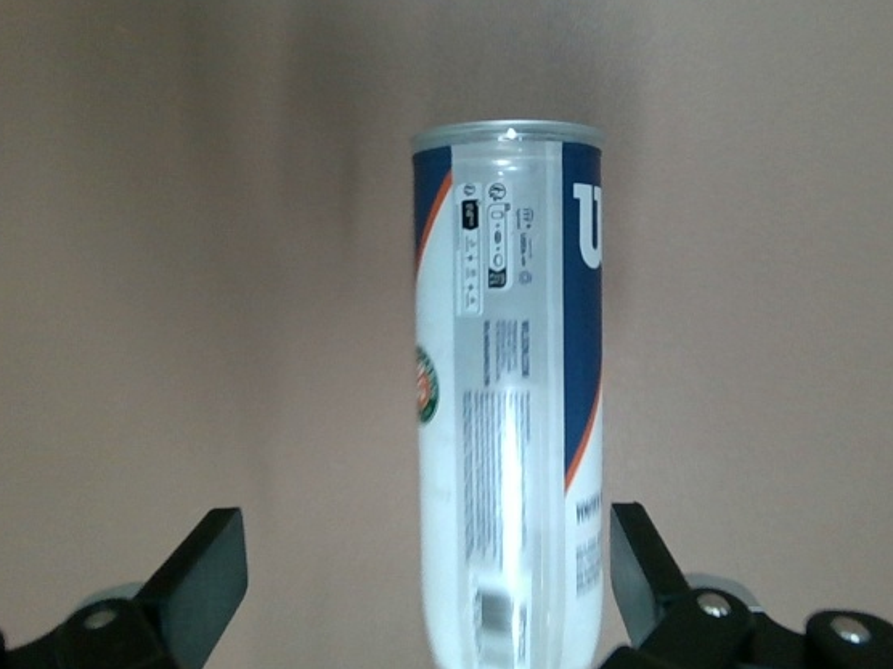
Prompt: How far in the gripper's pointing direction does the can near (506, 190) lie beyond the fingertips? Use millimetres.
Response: 19 millimetres

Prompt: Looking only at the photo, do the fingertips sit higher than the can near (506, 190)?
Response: no

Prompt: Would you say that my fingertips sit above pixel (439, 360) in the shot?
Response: no

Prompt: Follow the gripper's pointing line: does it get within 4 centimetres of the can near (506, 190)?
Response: no

